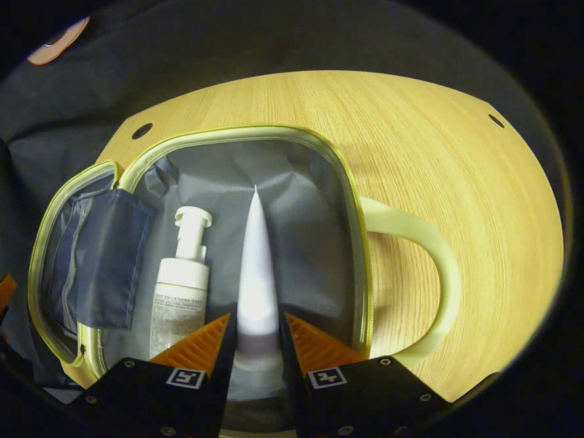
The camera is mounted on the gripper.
Compute the norm of the vector from the surface at (187, 185) to the white tube at (255, 274). Answer in centimetres. Answer in a sentence. Answer: A straight line from the surface at (187, 185) to the white tube at (255, 274) would be 13.3 cm long.
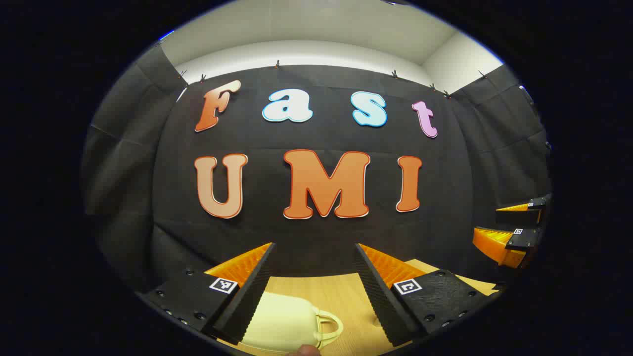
Compute the norm of the vector from the surface at (279, 96) to the surface at (196, 126). Answer in centimetres. Answer in a sentence. Answer: A straight line from the surface at (279, 96) to the surface at (196, 126) would be 50.6 cm long.
